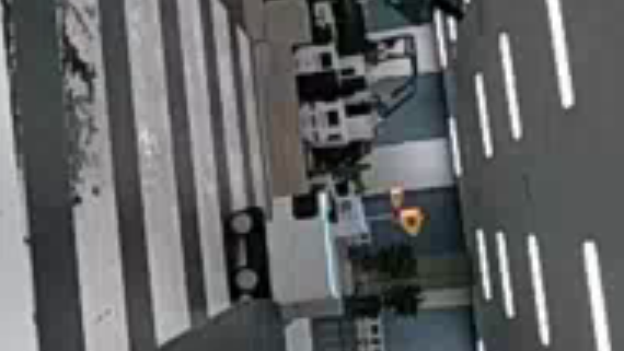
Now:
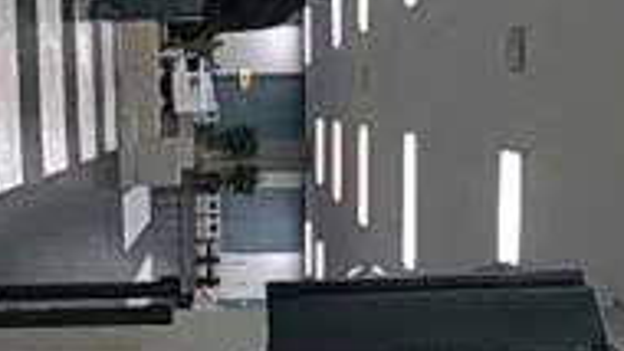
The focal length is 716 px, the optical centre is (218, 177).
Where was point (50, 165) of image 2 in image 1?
[214, 306]
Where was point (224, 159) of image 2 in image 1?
[382, 280]
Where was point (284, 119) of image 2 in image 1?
[440, 234]
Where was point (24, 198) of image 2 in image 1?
[192, 342]
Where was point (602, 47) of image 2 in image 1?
out of view
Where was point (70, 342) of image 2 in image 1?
out of view
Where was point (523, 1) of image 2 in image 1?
out of view
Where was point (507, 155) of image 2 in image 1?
out of view
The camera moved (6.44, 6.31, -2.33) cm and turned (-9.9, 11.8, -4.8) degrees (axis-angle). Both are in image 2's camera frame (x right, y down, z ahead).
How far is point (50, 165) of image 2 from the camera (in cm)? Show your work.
Same point in image 1: (214, 306)
Lens distortion: small
With the camera's turn undone = (214, 306) rotated by (9.9, -11.8, 4.8) degrees = (60, 175)
Parallax in x = 60 - 50 = 10 px
Pixels from centre = 60 - 218 = -158 px
Depth = (focal length * move right - pixels from centre * move ahead) / parallax = (716 * 6.44 - (-158) * (-2.33)) / 10 = (4611.04 - 368.14) / 10 = 4242.9 / 10 = 424.3 cm
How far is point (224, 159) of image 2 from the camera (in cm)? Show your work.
Same point in image 1: (382, 280)
Lens distortion: small
With the camera's turn undone = (382, 280) rotated by (9.9, -11.8, 4.8) degrees = (227, 161)
Parallax in x = 227 - 224 = 3 px, too small to triangulate
Depth: about 1459.5 cm
